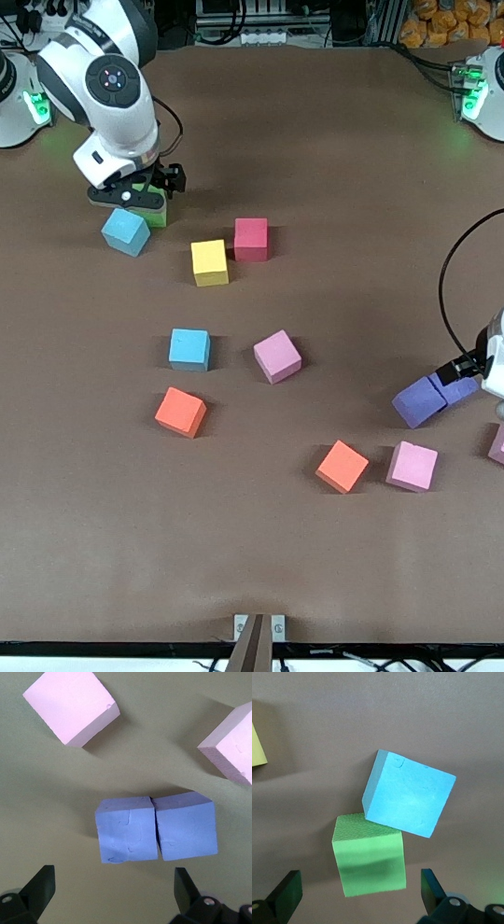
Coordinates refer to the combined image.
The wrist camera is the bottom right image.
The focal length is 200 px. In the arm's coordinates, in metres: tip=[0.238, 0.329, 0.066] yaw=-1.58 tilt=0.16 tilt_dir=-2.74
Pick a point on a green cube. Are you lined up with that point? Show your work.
Green cube: pixel (369, 855)
Where the gripper would land: (361, 865)
Error right in the picture ≈ 0.007 m
Error up in the picture ≈ 0.009 m
Picture right, in the arm's axes = (cos(yaw), sin(yaw)) = (cos(-1.58), sin(-1.58)) = (-0.009, -1.000)
Picture up, in the arm's axes = (-sin(yaw), cos(yaw)) = (1.000, -0.009)
Move = error right × picture right + error up × picture up = 0.007 × (-0.009, -1.000) + 0.009 × (1.000, -0.009) = (0.009, -0.007) m
Target = tip + move = (0.238, 0.329) + (0.009, -0.007) = (0.247, 0.322) m
Distance to move = √(0.009² + (-0.007)²) = 0.011 m
Lined up (within 0.02 m)? 0.011 < 0.02, so yes
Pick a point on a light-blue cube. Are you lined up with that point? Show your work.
Light-blue cube: pixel (410, 792)
Where the gripper would land: (361, 865)
Error right in the picture ≈ 0.041 m
Error up in the picture ≈ 0.062 m
Picture right, in the arm's axes = (cos(yaw), sin(yaw)) = (cos(-1.58), sin(-1.58)) = (-0.009, -1.000)
Picture up, in the arm's axes = (-sin(yaw), cos(yaw)) = (1.000, -0.009)
Move = error right × picture right + error up × picture up = 0.041 × (-0.009, -1.000) + 0.062 × (1.000, -0.009) = (0.062, -0.042) m
Target = tip + move = (0.238, 0.329) + (0.062, -0.042) = (0.300, 0.287) m
Distance to move = √(0.062² + (-0.042)²) = 0.075 m
Lined up (within 0.02 m)? 0.075 ≥ 0.02, so no
